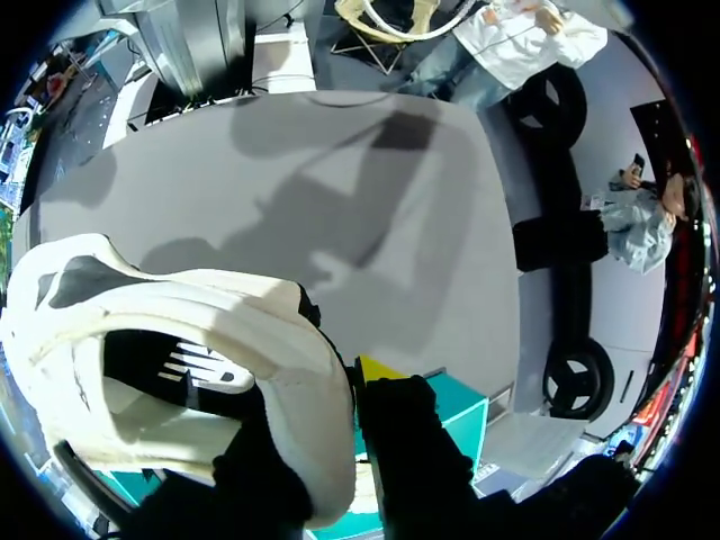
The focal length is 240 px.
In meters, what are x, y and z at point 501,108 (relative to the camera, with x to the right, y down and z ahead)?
(1.460, -1.571, 1.584)

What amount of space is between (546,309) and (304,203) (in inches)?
90.67

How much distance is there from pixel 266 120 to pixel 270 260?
265 millimetres

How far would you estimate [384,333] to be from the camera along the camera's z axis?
41.3cm

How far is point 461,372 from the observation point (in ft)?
1.509

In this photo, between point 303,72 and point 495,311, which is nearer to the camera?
point 495,311

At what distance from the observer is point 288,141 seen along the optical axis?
374 mm

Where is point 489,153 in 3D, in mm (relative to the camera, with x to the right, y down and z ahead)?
(362, -303, 495)

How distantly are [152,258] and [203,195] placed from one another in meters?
0.147

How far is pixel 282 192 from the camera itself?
372 millimetres

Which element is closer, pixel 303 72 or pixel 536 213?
pixel 303 72

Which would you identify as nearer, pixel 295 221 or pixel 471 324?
pixel 295 221

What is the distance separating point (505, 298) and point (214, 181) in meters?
0.674

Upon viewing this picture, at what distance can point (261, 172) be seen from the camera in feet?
1.191

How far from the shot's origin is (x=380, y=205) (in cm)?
41.5

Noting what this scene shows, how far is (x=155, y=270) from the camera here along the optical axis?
0.313m

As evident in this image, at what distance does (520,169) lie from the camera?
158.3cm
